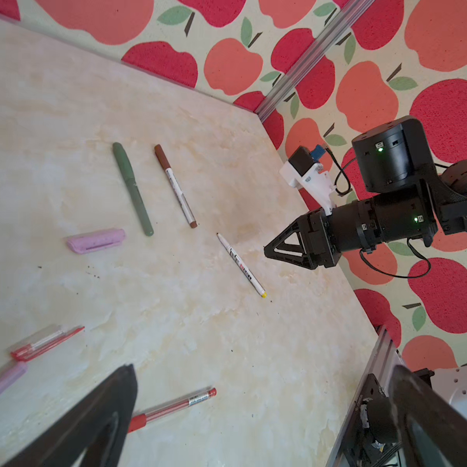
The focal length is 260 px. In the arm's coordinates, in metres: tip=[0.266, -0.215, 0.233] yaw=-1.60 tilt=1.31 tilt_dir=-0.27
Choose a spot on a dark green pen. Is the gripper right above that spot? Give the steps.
Dark green pen: at (118, 150)
Going straight down, the gripper lands at: (79, 446)
Offset right in the picture ≈ -0.086 m (measured in the arm's xy plane; from this camera angle, the point appears right of the landing spot)
Offset up in the picture ≈ 0.305 m
Picture right, in the arm's axes = (cos(yaw), sin(yaw)) = (cos(-1.60), sin(-1.60)) = (-0.029, -1.000)
Picture up, in the arm's axes = (-sin(yaw), cos(yaw)) = (1.000, -0.029)
Move = offset right × picture right + offset up × picture up = -0.086 × (-0.029, -1.000) + 0.305 × (1.000, -0.029) = (0.307, 0.077) m
Goal = tip + move = (0.266, -0.215) + (0.307, 0.077) = (0.573, -0.138) m
Distance to move = √(0.307² + 0.077²) = 0.317 m
Lined up (within 0.02 m)? 0.317 ≥ 0.02, so no
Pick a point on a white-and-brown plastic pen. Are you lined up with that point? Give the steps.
White-and-brown plastic pen: at (157, 150)
Going straight down, the gripper lands at: (79, 446)
Offset right in the picture ≈ -0.041 m (measured in the arm's xy plane; from this camera angle, the point appears right of the landing spot)
Offset up in the picture ≈ 0.354 m
Picture right, in the arm's axes = (cos(yaw), sin(yaw)) = (cos(-1.60), sin(-1.60)) = (-0.029, -1.000)
Picture up, in the arm's axes = (-sin(yaw), cos(yaw)) = (1.000, -0.029)
Move = offset right × picture right + offset up × picture up = -0.041 × (-0.029, -1.000) + 0.354 × (1.000, -0.029) = (0.355, 0.031) m
Goal = tip + move = (0.266, -0.215) + (0.355, 0.031) = (0.621, -0.184) m
Distance to move = √(0.355² + 0.031²) = 0.356 m
Lined up (within 0.02 m)? 0.356 ≥ 0.02, so no
